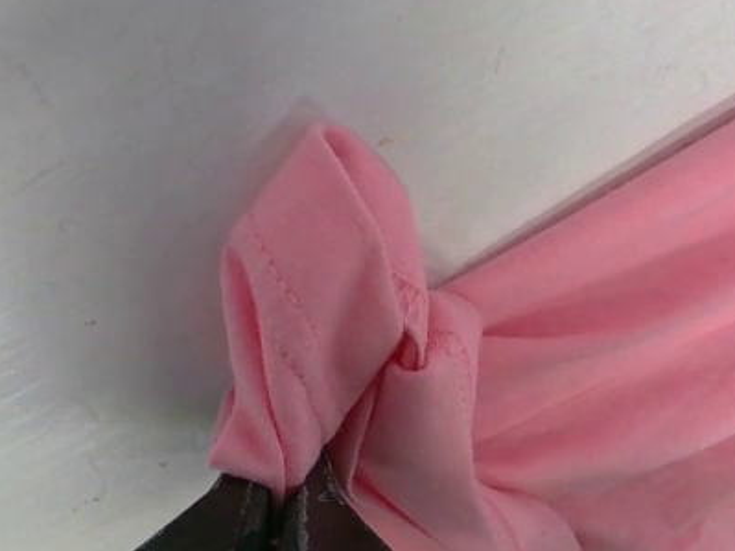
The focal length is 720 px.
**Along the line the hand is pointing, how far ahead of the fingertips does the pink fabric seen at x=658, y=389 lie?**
~0.027 m

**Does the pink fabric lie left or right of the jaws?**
Right

